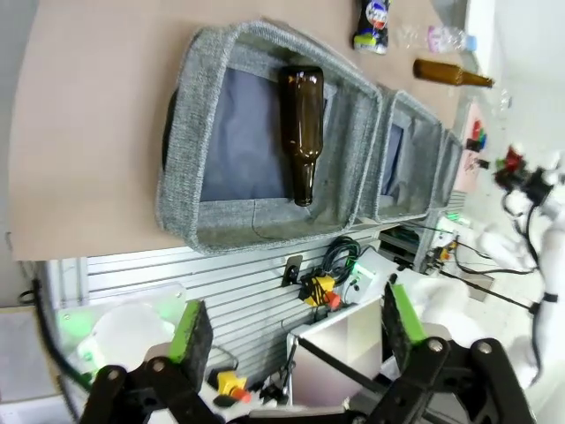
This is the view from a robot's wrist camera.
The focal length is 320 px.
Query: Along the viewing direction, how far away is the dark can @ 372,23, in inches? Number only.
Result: 16.7
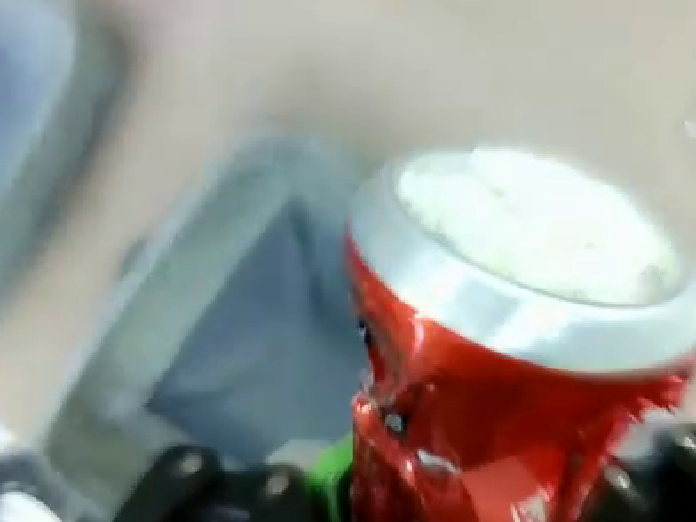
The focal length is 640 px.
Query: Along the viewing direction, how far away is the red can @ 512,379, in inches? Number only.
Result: 3.9
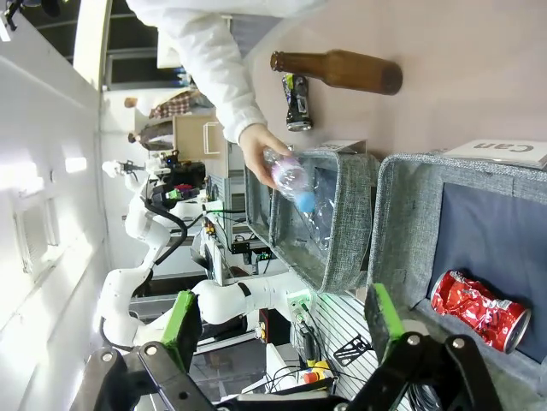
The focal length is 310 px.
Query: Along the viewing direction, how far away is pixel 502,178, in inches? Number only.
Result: 10.3
